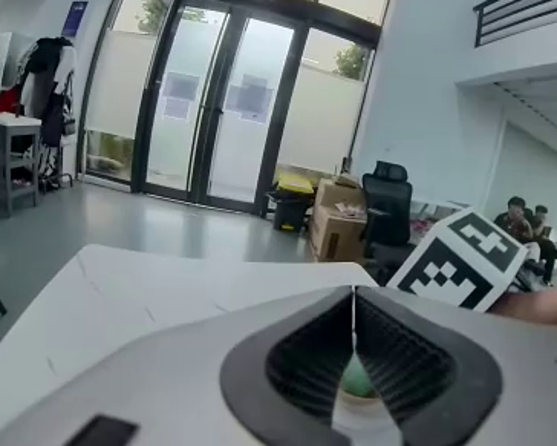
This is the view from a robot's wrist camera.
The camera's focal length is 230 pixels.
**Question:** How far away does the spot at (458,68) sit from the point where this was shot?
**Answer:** ~1.96 meters.

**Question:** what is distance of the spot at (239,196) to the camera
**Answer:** ~2.97 meters.

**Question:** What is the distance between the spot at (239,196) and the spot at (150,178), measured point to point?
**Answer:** ~1.15 meters.

